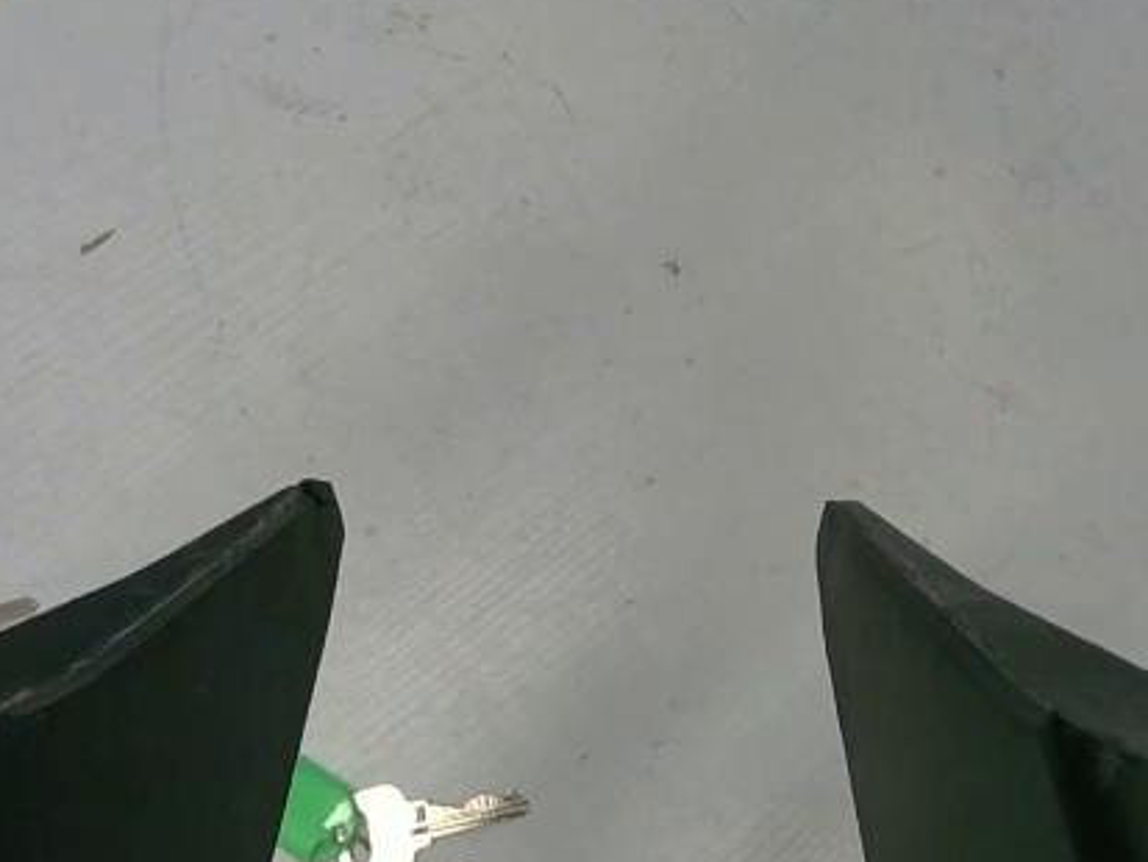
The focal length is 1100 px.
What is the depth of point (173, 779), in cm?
9.7
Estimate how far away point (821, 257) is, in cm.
34.8
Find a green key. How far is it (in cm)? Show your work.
Location: (321, 824)
Endpoints: (310, 861), (333, 775)
Span in pixels = sqrt((333 - 310)^2 + (861 - 775)^2) = 89 px
True span ≈ 2.3 cm
Distance from the camera = focal length * true span / span in pixels = 1100 * 2.3 / 89 = 28.4 cm
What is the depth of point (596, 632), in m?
0.316
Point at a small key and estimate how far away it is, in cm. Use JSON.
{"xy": [401, 827], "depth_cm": 30.0}
